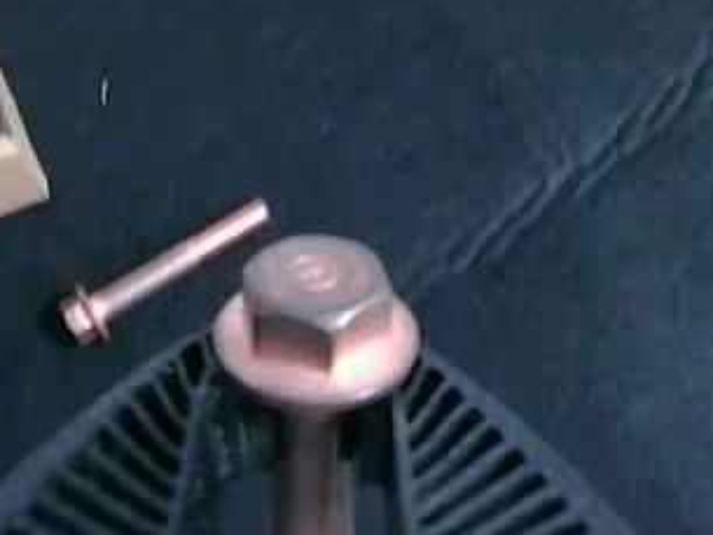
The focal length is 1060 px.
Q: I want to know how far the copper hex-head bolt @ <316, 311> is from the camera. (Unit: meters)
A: Approximately 0.110 m
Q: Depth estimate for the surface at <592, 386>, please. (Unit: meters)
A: Approximately 0.330 m
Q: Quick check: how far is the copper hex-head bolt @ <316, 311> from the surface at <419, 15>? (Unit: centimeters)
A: Approximately 27.3 cm
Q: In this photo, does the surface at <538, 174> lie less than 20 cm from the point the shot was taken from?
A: Nope
